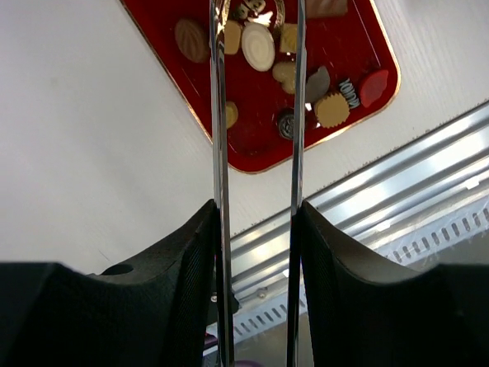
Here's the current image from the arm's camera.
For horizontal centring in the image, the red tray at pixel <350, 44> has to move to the left.
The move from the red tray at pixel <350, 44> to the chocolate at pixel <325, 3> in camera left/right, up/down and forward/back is 2.6 centimeters left, 2.2 centimeters up and 2.4 centimeters back.
